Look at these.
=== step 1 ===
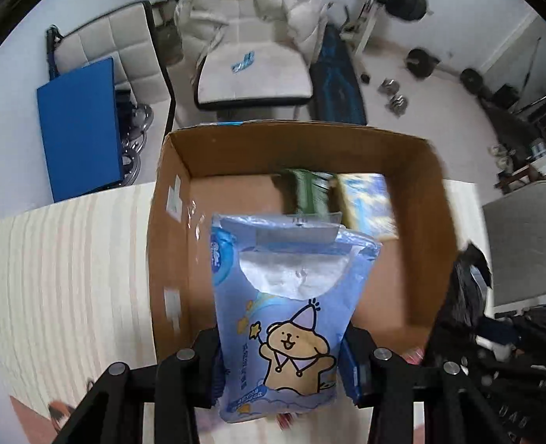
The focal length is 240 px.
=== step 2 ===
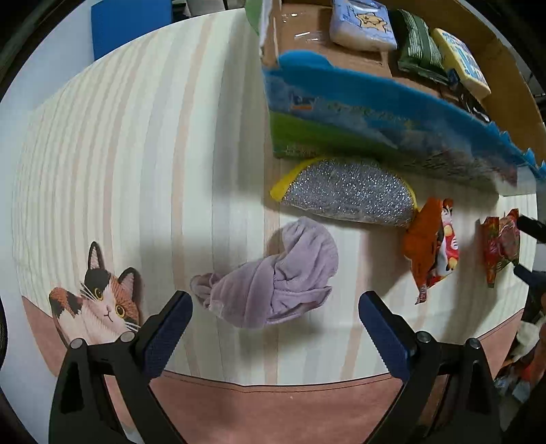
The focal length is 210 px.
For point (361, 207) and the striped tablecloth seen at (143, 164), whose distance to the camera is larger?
The striped tablecloth seen at (143, 164) is further away.
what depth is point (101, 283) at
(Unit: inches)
8.0 inches from the camera.
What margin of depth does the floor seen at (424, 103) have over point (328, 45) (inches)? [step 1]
The gap is 8.4 inches.
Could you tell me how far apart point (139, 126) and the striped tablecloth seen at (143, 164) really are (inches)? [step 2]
Roughly 2.1 inches in a straight line.
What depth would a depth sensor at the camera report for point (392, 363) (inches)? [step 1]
Its depth is about 2.6 inches.
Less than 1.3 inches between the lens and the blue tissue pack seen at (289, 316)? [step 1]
no
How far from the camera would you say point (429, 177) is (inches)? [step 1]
Close to 10.4 inches.
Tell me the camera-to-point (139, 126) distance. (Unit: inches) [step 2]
The camera is 7.8 inches from point (139, 126).
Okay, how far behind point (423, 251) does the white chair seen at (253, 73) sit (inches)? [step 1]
The gap is 21.1 inches.
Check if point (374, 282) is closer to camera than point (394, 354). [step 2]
no
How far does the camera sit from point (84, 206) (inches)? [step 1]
13.4 inches from the camera.
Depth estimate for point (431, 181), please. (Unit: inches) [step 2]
7.6 inches.
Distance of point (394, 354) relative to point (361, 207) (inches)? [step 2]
Close to 5.2 inches.
